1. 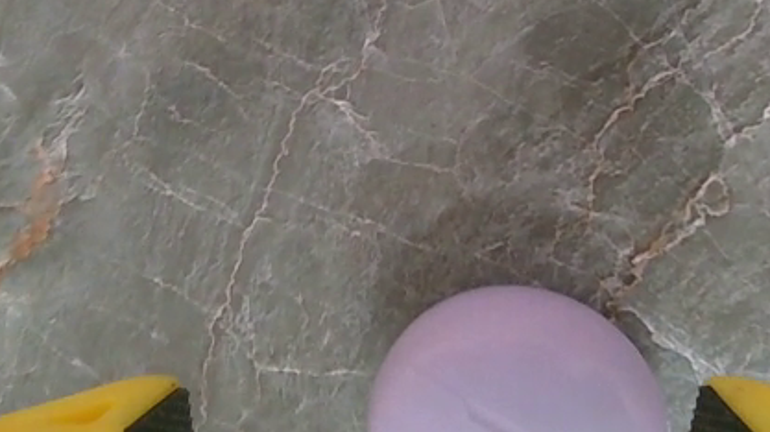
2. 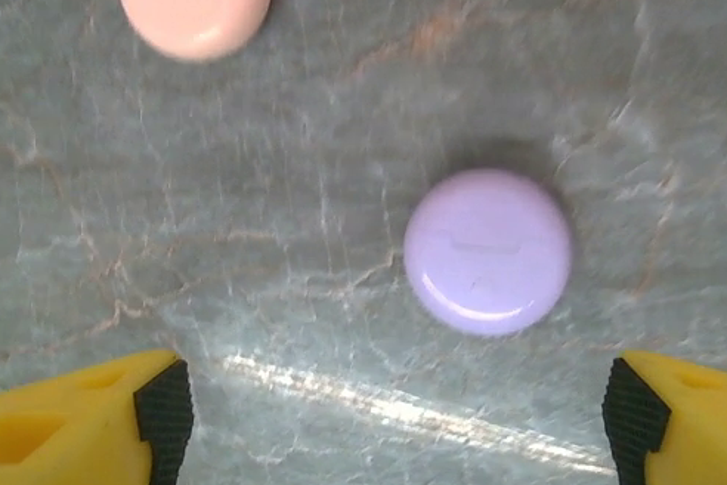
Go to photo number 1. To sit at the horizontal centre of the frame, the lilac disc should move left.
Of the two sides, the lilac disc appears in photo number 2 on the right.
